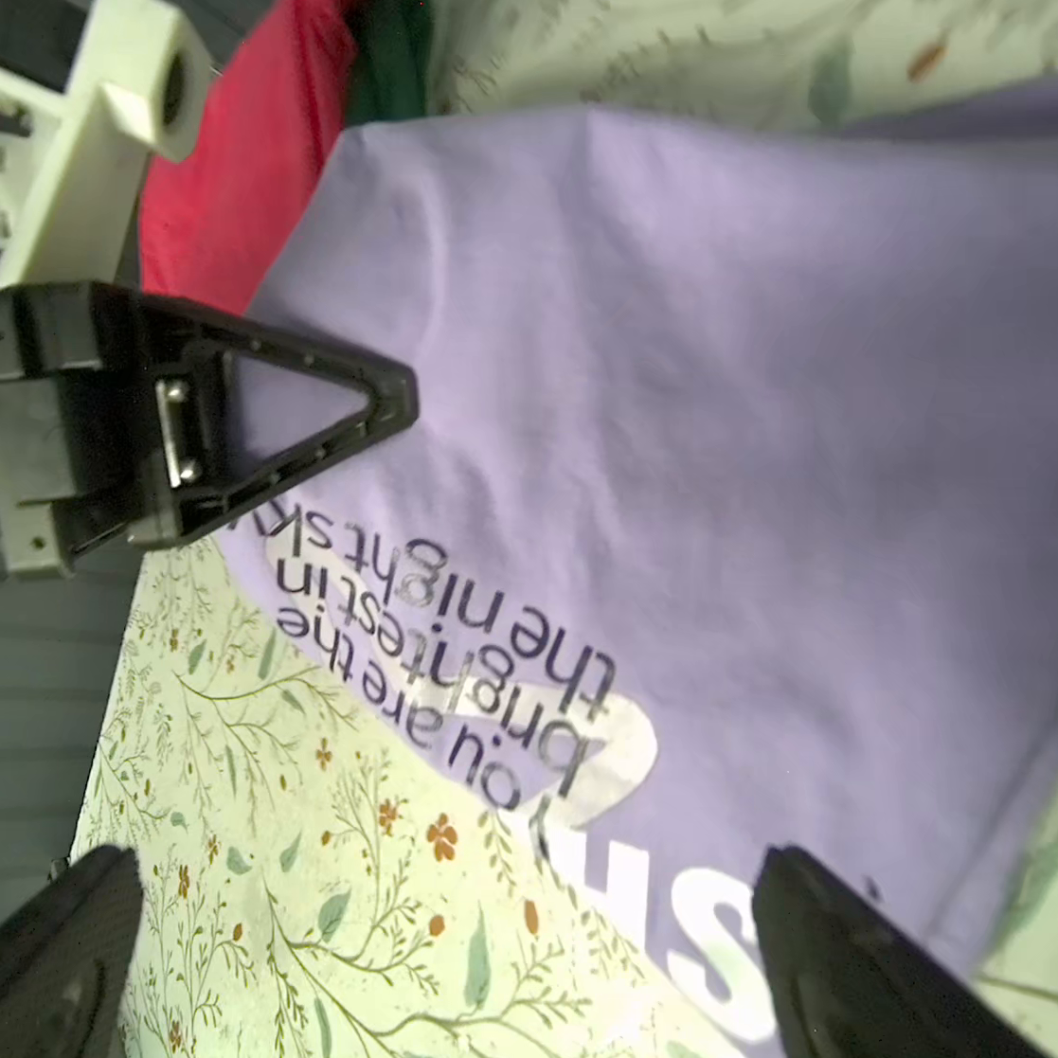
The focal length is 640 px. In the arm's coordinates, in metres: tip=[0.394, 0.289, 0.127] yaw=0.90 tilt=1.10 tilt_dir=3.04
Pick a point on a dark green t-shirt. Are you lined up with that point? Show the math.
Dark green t-shirt: pixel (394, 51)
Spot straight below the gripper: (739, 839)
Offset right in the picture ≈ -0.093 m
Offset up in the picture ≈ 0.326 m
Picture right, in the arm's axes = (cos(yaw), sin(yaw)) = (cos(0.90), sin(0.90)) = (0.622, 0.783)
Picture up, in the arm's axes = (-sin(yaw), cos(yaw)) = (-0.783, 0.622)
Move = offset right × picture right + offset up × picture up = -0.093 × (0.622, 0.783) + 0.326 × (-0.783, 0.622) = (-0.313, 0.130) m
Goal = tip + move = (0.394, 0.289) + (-0.313, 0.130) = (0.081, 0.419) m
Length of the move = √((-0.313)² + 0.130²) = 0.339 m
Lined up (within 0.02 m)? 0.339 ≥ 0.02, so no
